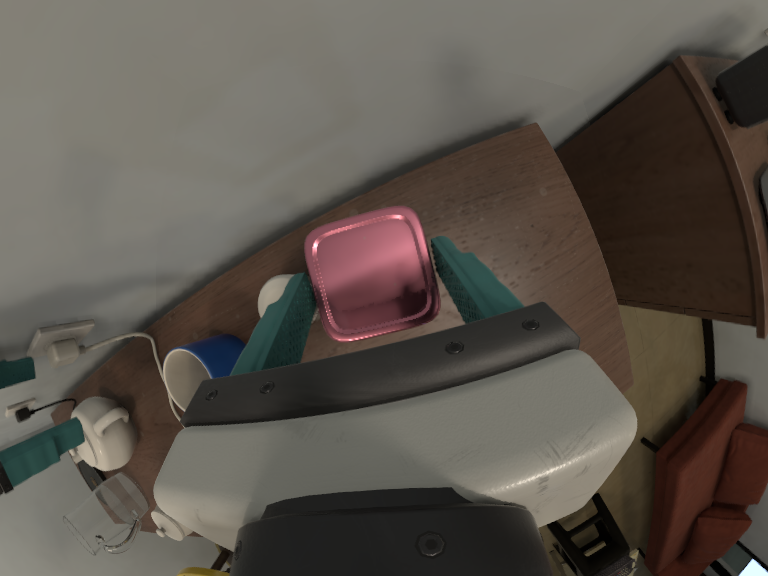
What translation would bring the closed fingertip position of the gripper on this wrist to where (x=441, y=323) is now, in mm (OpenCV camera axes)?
(74, 51, 142)

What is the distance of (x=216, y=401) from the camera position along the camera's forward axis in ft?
0.228

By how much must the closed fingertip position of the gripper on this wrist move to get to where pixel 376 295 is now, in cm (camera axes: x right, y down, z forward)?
(0.3, 1.5, -0.8)

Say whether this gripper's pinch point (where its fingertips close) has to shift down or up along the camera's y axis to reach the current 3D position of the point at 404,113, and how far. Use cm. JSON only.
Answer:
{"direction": "up", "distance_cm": 13.1}

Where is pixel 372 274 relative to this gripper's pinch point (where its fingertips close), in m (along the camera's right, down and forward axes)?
(0.001, 0.002, -0.009)

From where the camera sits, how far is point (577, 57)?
176mm

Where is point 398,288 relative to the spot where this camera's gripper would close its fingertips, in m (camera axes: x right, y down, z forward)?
(0.017, 0.011, -0.009)

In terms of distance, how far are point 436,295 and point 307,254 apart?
84 millimetres

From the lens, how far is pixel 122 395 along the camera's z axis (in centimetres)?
36.1

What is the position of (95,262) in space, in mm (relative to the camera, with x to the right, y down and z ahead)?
(-226, -20, 146)

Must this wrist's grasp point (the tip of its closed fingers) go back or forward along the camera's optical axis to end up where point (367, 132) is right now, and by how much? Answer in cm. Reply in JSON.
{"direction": "forward", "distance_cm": 2.8}

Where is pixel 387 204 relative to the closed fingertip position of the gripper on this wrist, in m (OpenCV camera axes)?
(0.012, -0.085, 0.139)

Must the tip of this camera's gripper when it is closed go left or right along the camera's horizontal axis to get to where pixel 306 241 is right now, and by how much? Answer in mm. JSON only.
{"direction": "left", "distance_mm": 41}

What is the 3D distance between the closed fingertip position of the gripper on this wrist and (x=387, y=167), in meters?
0.180

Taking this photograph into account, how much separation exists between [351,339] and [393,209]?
3.33 inches

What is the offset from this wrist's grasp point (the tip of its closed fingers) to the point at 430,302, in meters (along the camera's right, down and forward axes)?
(0.036, 0.019, -0.010)

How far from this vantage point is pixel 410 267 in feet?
0.575

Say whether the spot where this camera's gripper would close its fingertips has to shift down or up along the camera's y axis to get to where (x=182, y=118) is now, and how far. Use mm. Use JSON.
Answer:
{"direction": "up", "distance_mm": 72}

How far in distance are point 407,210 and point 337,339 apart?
0.091 metres

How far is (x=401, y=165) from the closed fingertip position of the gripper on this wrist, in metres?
0.198
